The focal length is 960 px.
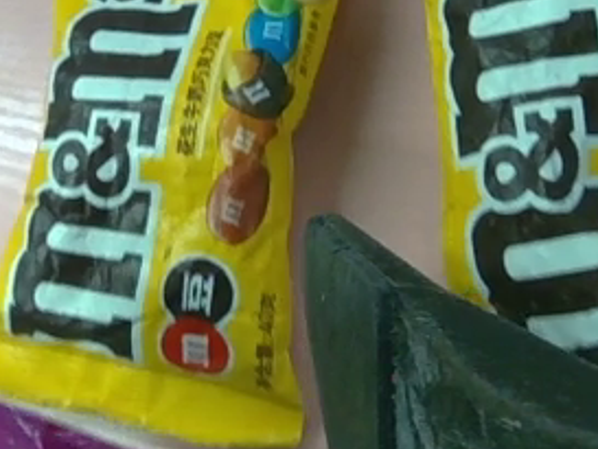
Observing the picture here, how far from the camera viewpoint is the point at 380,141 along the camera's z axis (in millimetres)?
185

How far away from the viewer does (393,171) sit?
0.598 feet

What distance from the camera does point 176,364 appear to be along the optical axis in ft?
0.56

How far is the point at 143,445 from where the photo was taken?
0.18m

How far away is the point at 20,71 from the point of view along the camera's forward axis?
0.21 meters

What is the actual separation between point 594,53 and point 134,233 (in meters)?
0.08

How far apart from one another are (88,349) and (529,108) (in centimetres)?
8.6

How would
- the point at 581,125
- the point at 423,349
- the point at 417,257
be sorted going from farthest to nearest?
the point at 417,257 > the point at 581,125 > the point at 423,349

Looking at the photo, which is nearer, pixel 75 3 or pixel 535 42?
pixel 535 42

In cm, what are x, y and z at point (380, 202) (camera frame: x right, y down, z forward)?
(1.4, -0.4, 18.2)

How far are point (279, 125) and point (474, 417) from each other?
95 millimetres

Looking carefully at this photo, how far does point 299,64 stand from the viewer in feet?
0.56

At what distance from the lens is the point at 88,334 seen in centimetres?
17.1

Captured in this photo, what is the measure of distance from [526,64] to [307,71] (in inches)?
1.49

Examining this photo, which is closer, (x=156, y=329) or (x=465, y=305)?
(x=465, y=305)

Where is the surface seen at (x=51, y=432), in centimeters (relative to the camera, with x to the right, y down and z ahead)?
(-8.3, 7.0, 31.6)

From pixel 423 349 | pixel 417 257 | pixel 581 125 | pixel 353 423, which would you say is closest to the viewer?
pixel 423 349

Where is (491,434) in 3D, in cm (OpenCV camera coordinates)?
(1.4, 1.6, 7.9)

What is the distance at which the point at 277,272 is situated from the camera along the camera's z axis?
0.549 feet

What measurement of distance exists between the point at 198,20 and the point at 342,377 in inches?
3.12

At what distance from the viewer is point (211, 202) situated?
16.6cm

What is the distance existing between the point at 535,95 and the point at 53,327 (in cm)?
9.2

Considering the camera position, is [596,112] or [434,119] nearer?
[596,112]
